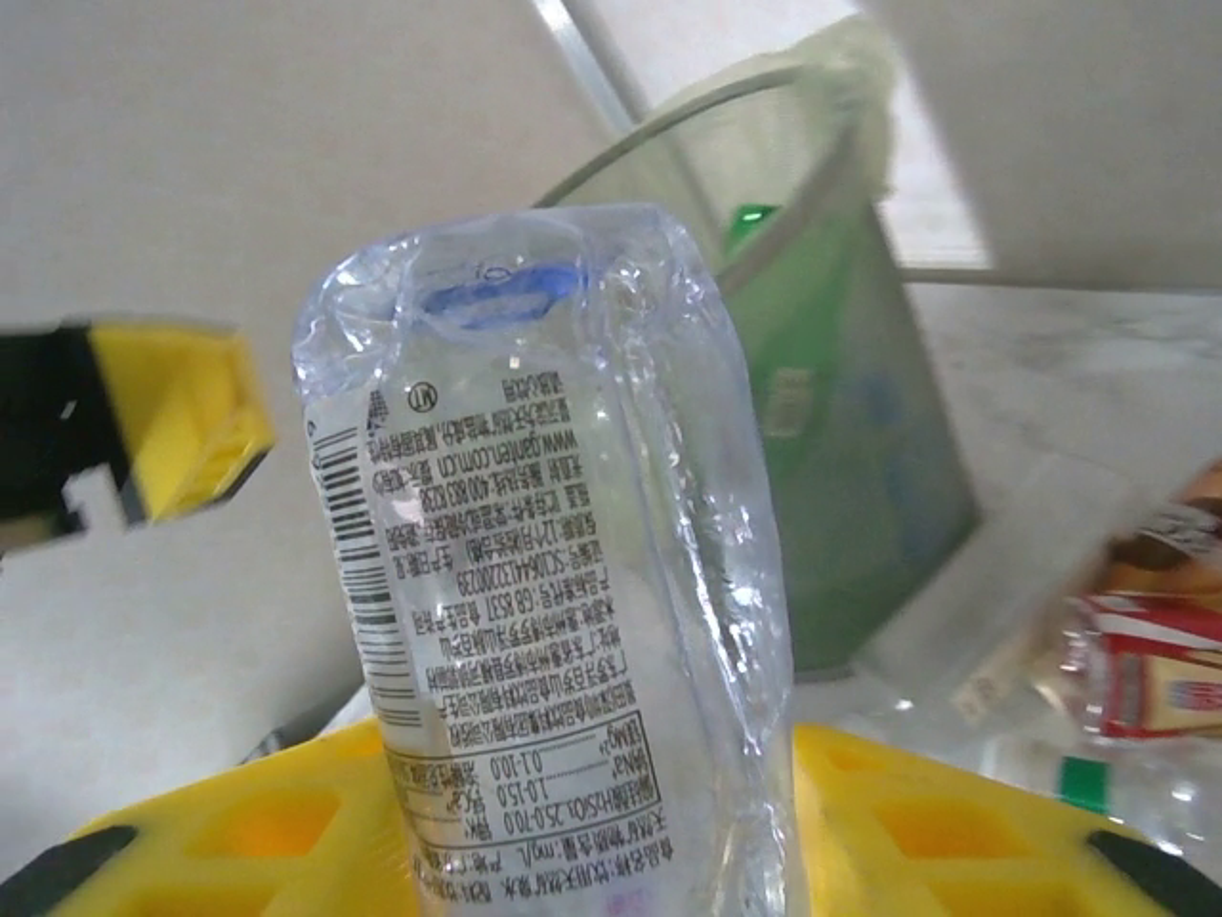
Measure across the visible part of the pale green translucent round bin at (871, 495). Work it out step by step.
Physical size ≈ 31.6 cm
Opposite edges: (676, 109), (930, 571)
Apparent size = √((930 − 676)² + (571 − 109)²) = 527 px
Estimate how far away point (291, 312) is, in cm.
69.5
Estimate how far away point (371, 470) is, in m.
0.068
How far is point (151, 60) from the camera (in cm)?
59.1
